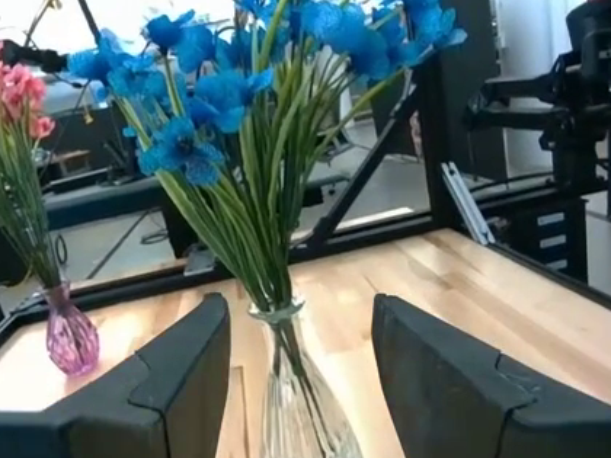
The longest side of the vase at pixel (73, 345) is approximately 4.3 inches.
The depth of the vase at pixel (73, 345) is 21.8 inches.
